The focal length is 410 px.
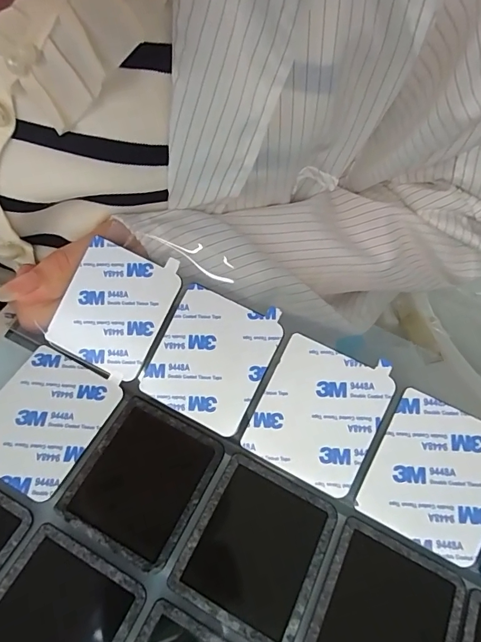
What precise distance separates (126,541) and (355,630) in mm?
91

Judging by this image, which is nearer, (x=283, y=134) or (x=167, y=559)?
(x=167, y=559)

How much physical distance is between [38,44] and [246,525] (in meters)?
0.212

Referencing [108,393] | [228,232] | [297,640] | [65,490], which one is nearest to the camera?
[297,640]

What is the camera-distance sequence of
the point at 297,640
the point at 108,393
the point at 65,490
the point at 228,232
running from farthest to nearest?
the point at 228,232 → the point at 108,393 → the point at 65,490 → the point at 297,640

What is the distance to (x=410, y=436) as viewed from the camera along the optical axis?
172 mm

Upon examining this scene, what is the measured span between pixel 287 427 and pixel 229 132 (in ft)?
0.425

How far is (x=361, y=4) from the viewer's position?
156mm

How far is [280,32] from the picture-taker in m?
0.150

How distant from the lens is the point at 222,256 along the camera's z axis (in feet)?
0.698

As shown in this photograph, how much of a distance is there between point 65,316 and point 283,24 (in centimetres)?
15.2

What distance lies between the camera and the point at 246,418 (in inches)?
7.15

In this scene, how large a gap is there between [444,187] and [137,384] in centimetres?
21.6

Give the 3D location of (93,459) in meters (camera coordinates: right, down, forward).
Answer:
(-0.062, 0.058, 0.174)

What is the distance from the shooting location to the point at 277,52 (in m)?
0.156

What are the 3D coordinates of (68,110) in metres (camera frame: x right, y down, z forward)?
(-0.075, -0.092, 0.181)

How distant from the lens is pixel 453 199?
25.5cm

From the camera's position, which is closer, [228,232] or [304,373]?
[304,373]

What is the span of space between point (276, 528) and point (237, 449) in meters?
0.034

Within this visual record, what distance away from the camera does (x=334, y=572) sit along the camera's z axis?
0.158 meters

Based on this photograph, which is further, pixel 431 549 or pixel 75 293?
pixel 75 293

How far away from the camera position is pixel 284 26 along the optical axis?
0.483 feet

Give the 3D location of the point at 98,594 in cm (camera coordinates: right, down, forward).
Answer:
(-5.2, 10.0, 15.0)
